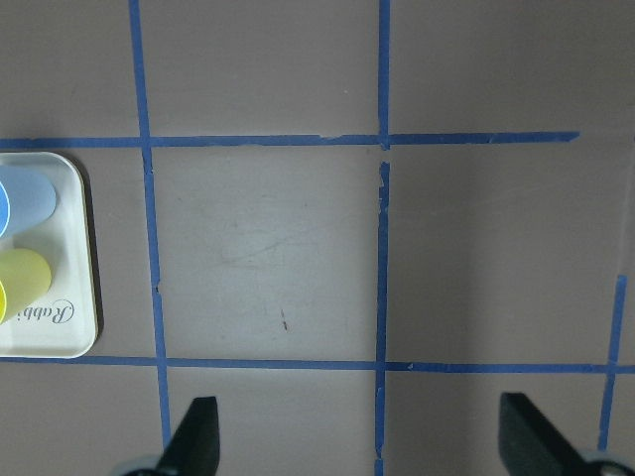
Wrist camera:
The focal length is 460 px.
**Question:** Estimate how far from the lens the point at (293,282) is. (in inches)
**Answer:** 19.0 inches.

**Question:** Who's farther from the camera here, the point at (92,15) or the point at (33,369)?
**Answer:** The point at (33,369).

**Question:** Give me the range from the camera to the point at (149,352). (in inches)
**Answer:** 19.9 inches.

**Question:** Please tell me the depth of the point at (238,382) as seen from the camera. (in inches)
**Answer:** 20.0 inches.

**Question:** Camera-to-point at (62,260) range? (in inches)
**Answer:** 19.2 inches.

